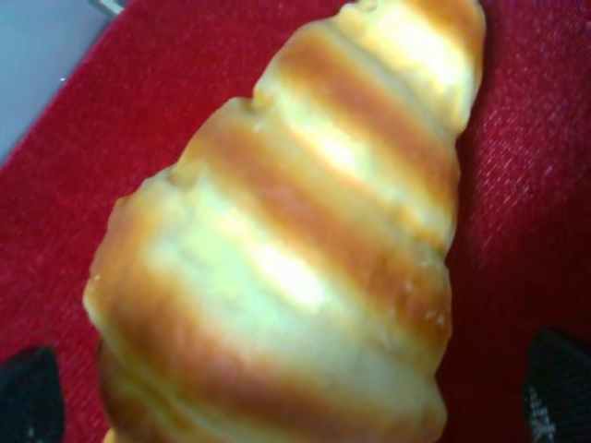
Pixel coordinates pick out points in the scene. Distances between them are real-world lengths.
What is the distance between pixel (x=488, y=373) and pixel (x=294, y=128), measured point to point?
3.0in
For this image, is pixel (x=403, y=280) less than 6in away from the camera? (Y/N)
Y
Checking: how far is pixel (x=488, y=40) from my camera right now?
5.5in
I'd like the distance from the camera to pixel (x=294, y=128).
4.4in
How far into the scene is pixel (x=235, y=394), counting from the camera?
3.9in
